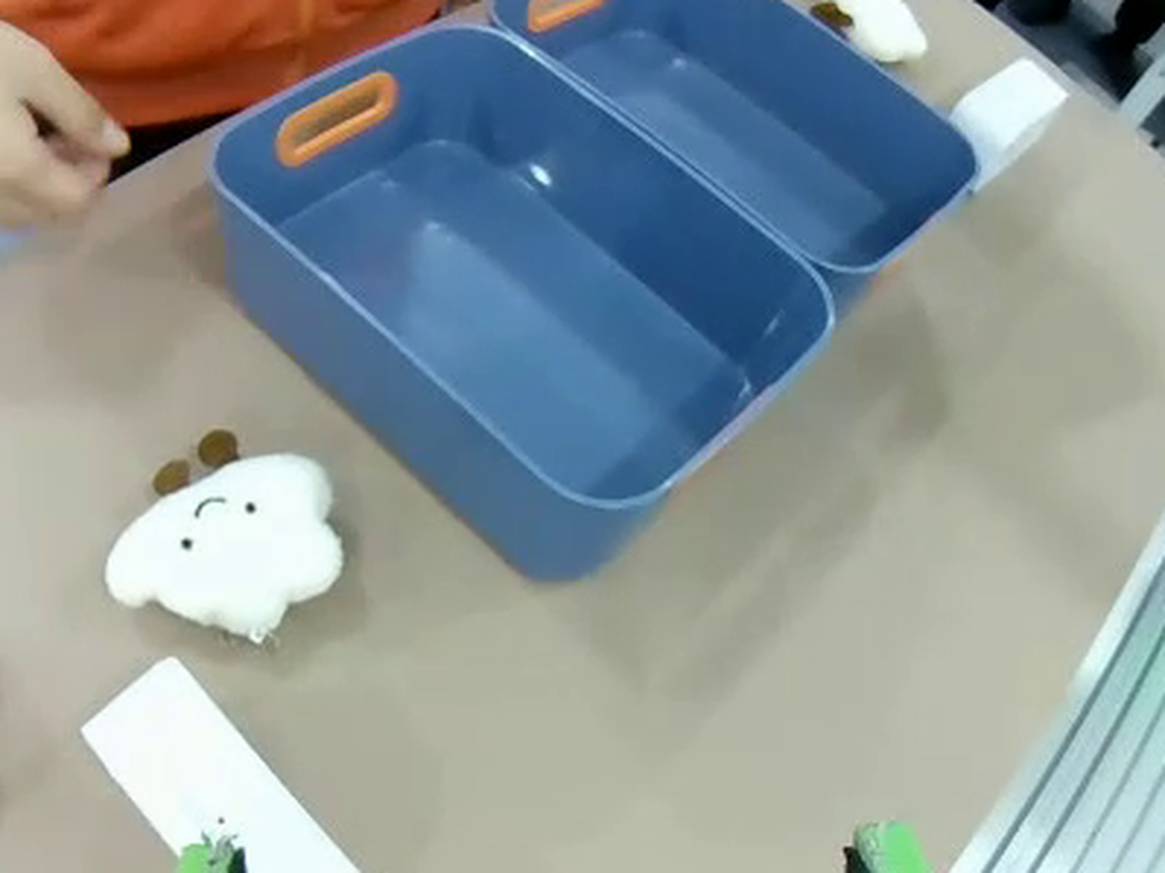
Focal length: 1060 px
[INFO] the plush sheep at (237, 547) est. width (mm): 91
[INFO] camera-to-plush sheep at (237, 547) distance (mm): 437
